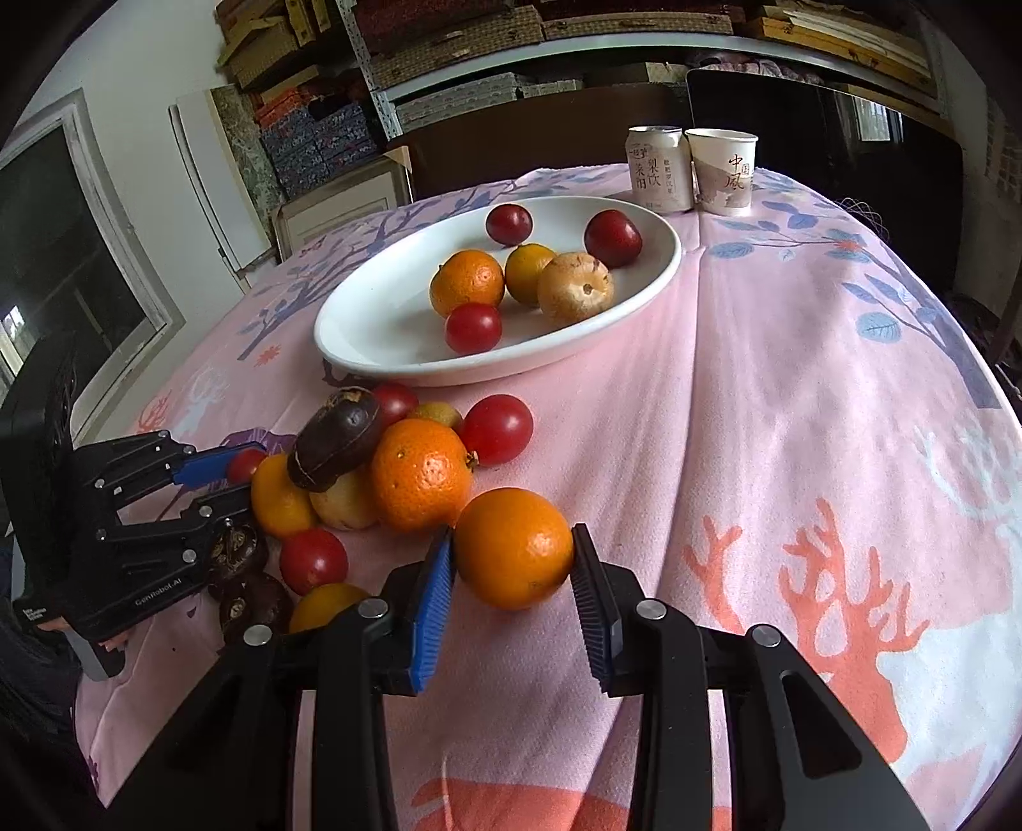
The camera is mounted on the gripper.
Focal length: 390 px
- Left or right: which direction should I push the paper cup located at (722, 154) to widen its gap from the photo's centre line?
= right
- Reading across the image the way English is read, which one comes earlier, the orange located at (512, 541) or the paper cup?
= the orange
